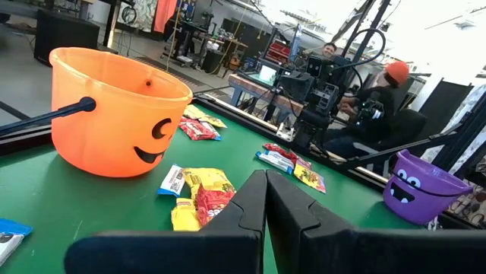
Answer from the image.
To face the yellow packet seen at (186, 223) head-on, the hand should translate 8.2 cm left and 14.3 cm down.
The orange bucket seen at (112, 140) lies to the gripper's left.
